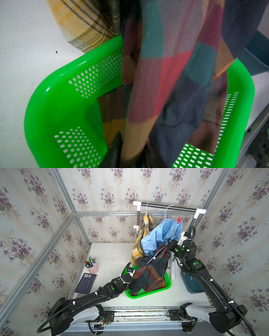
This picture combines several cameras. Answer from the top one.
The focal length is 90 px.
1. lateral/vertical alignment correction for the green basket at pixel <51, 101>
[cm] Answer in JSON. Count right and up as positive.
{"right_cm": -11.6, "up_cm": 0.6}
